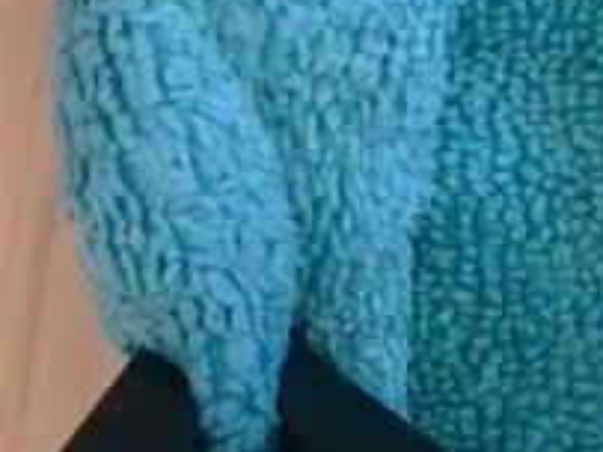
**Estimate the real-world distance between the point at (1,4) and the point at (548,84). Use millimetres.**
70 mm

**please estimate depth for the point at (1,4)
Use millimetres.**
127 mm

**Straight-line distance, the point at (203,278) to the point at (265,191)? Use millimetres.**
12 mm

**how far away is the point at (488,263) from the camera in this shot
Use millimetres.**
111 mm

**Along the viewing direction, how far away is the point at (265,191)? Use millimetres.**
102 mm

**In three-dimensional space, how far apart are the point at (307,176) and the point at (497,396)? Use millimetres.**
31 mm

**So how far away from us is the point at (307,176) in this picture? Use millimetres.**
107 mm

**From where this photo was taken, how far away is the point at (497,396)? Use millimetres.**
109 mm

